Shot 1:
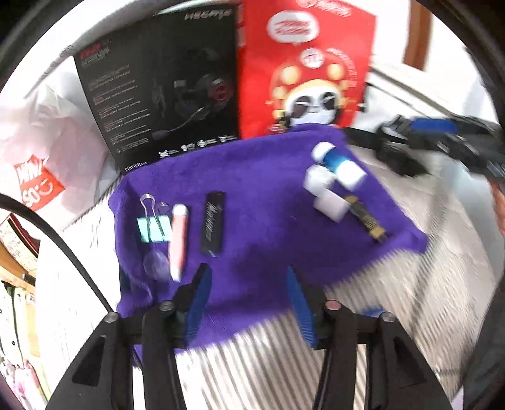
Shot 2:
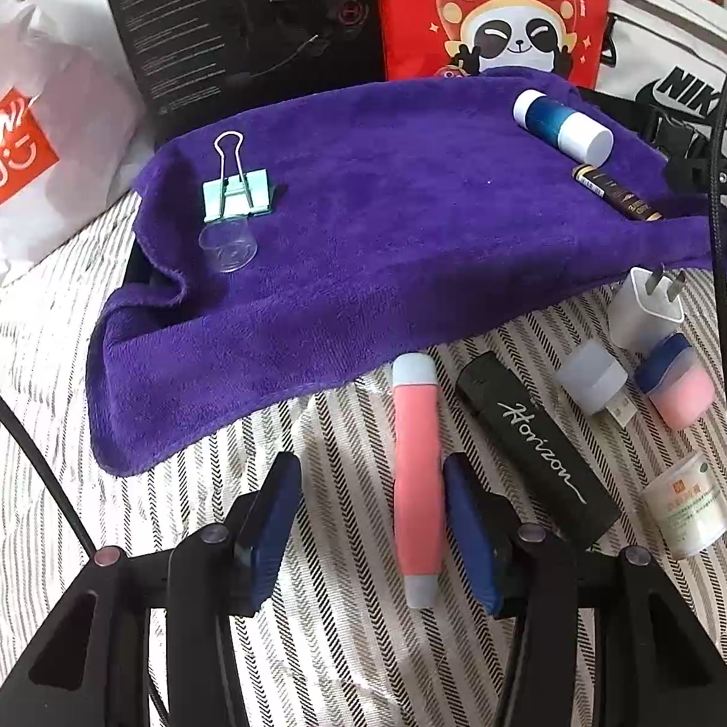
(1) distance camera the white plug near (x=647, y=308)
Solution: approx. 12.0 centimetres
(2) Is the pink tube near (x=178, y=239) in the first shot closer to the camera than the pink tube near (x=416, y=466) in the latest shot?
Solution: no
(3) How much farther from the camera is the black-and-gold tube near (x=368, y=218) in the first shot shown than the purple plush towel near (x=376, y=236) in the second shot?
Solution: 3.2 centimetres
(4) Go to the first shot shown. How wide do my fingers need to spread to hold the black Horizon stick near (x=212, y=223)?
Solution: approx. 2.4 centimetres
